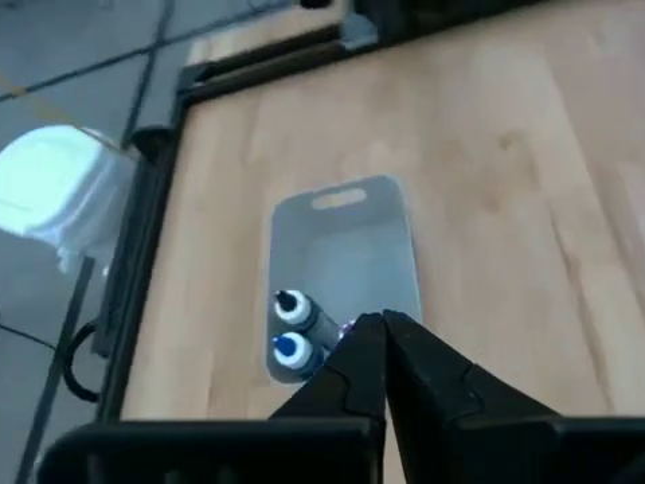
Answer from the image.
- In this picture, how far from the camera is the tray near (362, 249) in cm? Number only.
= 49.0
- whats closer to the camera pixel (65, 22) or pixel (434, 258)
= pixel (434, 258)
- How far does pixel (610, 175) lie from the point of view of this shot in cm? Number only.
= 43.3
- How far does pixel (350, 175) lie from the point of view of this shot in cm? Number only.
= 55.2
